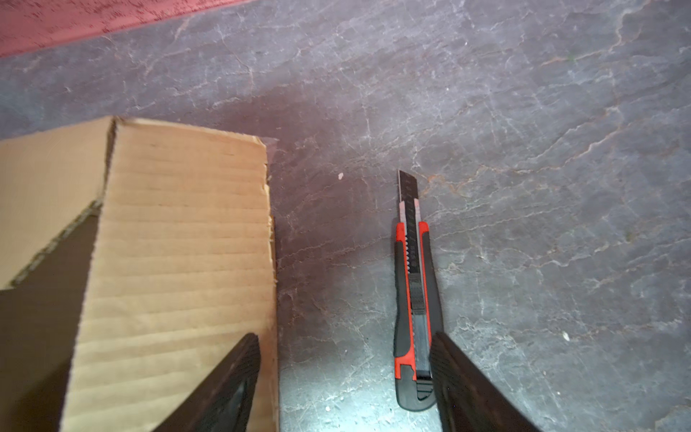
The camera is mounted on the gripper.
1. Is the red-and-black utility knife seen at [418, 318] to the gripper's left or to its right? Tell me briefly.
Right, as far as I can tell.
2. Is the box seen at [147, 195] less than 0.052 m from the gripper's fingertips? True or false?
False.
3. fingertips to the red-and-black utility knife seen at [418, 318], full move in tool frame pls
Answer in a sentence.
Go 0.066 m to the right, 0.079 m down and 0.080 m forward.
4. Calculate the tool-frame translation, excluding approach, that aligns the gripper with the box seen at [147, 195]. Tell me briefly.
It's 0.080 m to the left and 0.046 m up.
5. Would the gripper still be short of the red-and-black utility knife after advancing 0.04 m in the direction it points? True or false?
True.
